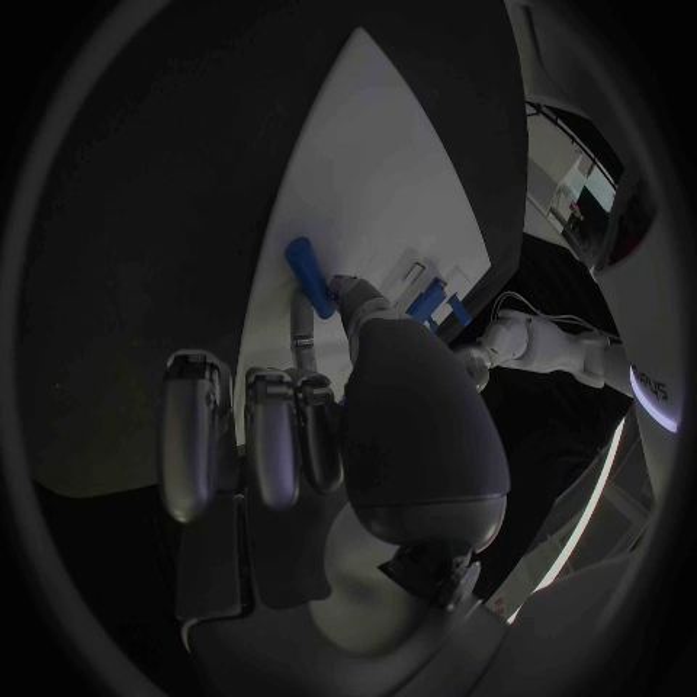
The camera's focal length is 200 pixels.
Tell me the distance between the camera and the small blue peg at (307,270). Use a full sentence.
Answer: The small blue peg at (307,270) has a depth from the camera of 10.3cm.
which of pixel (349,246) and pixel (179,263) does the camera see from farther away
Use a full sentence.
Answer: Seen from the camera, of pixel (349,246) and pixel (179,263) the further one is pixel (349,246).
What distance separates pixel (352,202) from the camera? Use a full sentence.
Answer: The depth of pixel (352,202) is 9.9cm.
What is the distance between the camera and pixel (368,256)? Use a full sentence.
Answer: Pixel (368,256) lies at roughly 13.7cm from the camera.
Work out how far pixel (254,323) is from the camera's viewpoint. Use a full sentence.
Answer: The distance from the camera to pixel (254,323) is 12.7cm.
